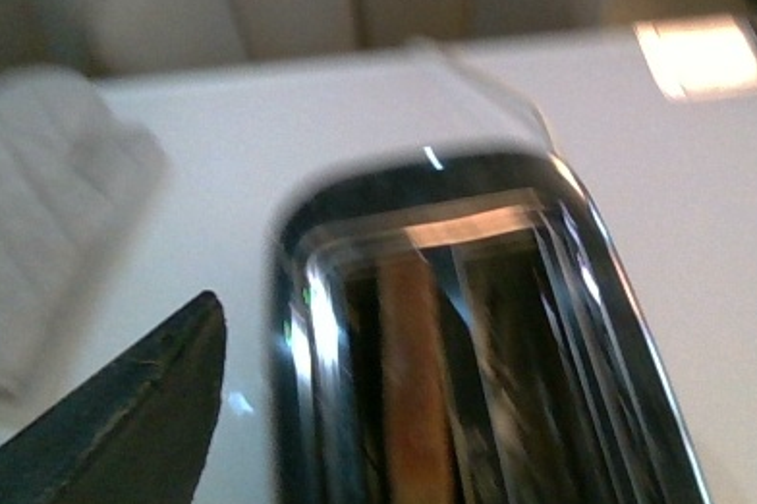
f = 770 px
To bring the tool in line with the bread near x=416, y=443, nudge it left.
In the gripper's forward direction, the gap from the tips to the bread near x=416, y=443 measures 0.107 m.
